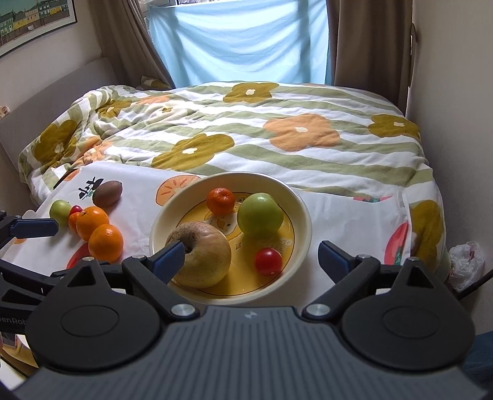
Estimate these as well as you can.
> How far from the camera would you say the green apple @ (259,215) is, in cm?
~25.8 centimeters.
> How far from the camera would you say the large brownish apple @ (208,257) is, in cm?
~20.7 centimeters.
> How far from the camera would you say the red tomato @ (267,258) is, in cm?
~23.7 centimeters.
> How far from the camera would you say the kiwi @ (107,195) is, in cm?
~35.4 centimeters.
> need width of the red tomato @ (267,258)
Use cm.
~3.0 centimeters.
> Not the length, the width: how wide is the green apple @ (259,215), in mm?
~54 millimeters.
